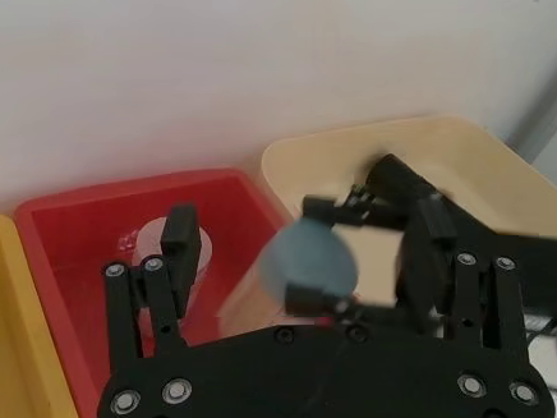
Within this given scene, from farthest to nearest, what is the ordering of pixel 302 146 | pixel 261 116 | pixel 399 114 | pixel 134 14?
pixel 399 114 → pixel 302 146 → pixel 261 116 → pixel 134 14

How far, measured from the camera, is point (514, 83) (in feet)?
2.584

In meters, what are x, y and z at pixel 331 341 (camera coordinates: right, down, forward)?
(0.013, 0.031, 0.120)

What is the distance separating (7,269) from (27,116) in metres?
0.095

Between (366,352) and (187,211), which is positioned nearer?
(366,352)

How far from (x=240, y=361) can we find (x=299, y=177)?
0.428m

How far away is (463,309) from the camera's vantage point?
0.140 meters

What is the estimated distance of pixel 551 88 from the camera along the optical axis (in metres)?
0.919

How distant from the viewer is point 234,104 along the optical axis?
1.374 ft

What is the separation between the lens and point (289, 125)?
0.491m

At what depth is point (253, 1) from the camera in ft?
1.165

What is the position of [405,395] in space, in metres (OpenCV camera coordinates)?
(0.027, 0.039, 0.107)

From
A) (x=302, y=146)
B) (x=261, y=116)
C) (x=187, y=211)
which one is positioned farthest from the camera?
(x=302, y=146)

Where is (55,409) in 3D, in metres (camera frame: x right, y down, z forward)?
(-0.115, 0.103, 0.268)

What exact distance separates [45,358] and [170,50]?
0.674 feet

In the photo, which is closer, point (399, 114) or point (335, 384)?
point (335, 384)

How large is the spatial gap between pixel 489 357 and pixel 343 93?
0.423m

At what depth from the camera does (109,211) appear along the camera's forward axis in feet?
1.272

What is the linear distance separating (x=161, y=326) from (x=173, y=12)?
0.243 m

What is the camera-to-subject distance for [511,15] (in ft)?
2.031

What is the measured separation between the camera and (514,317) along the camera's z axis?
0.136 m

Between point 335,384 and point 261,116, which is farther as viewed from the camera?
point 261,116

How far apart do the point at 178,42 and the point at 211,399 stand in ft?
0.924
